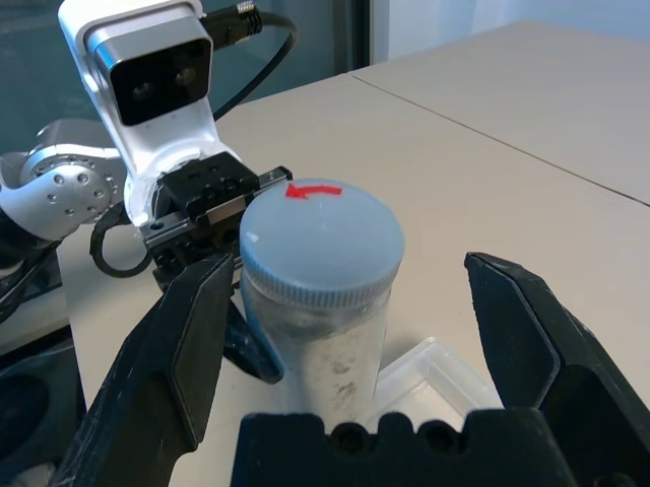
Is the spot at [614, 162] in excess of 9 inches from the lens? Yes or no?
yes
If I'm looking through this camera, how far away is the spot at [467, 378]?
about 11.8 inches
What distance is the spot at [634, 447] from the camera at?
about 2.6 inches
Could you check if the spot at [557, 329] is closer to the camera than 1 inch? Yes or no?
no
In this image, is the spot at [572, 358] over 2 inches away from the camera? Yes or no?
yes
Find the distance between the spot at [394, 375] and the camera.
about 12.5 inches
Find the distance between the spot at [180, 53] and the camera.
about 6.8 inches
